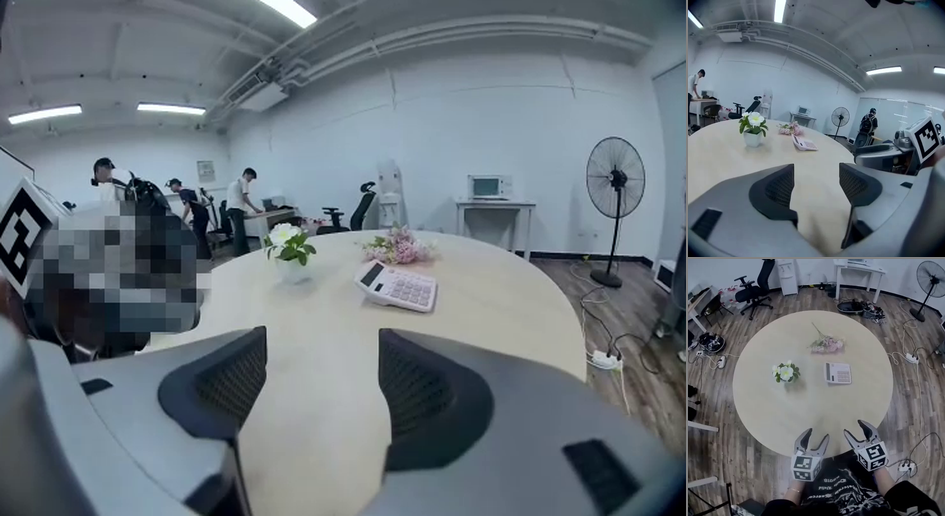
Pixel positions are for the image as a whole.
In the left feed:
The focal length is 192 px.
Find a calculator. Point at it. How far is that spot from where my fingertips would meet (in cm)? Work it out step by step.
Where the fingertips would meet: at (308, 324), depth ≈ 10.7 cm
Calculator: at (398, 284), depth ≈ 37.3 cm
Ahead = object depth − fingertip depth = 37.3 − 10.7 = 26.6 cm
Right of the fingertips ≈ 16.7 cm
Down from the fingertips ≈ 5.4 cm
Straight-line distance = √(ahead² + right² + down²) = √(26.6² + 16.7² + 5.4²) = 31.9 cm
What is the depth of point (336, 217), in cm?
248.8
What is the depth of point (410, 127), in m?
2.49
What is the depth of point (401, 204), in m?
2.72
